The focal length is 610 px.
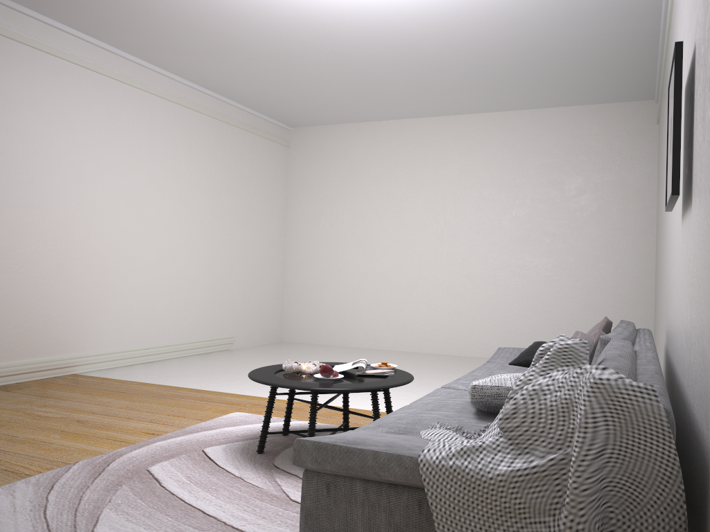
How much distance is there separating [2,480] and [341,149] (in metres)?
6.70

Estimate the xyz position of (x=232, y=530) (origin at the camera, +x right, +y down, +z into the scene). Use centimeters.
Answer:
(-56, 102, 236)

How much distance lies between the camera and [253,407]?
4584 mm

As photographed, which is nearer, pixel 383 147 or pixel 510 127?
pixel 510 127

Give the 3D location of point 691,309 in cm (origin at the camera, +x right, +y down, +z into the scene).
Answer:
(109, 15, 215)

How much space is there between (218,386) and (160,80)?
351cm

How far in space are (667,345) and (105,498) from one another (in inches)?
129

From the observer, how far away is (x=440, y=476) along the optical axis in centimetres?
171

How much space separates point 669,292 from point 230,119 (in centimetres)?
590

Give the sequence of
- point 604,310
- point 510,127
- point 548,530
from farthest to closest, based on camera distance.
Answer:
point 510,127
point 604,310
point 548,530

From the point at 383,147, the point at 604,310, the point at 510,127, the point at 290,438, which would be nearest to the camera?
the point at 290,438

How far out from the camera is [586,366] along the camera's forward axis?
5.63ft

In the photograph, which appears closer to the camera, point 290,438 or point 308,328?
point 290,438

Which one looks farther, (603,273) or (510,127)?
(510,127)

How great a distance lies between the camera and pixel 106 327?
615 cm

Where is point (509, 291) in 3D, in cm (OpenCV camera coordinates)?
(167, 33, 790)

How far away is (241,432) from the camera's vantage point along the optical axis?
382 centimetres

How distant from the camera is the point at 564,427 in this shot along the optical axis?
5.42 ft

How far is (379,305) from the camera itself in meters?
8.60

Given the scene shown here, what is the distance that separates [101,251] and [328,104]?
338 centimetres

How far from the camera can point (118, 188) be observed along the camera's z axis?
246 inches

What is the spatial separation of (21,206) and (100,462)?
10.1 feet

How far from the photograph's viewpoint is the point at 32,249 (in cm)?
538
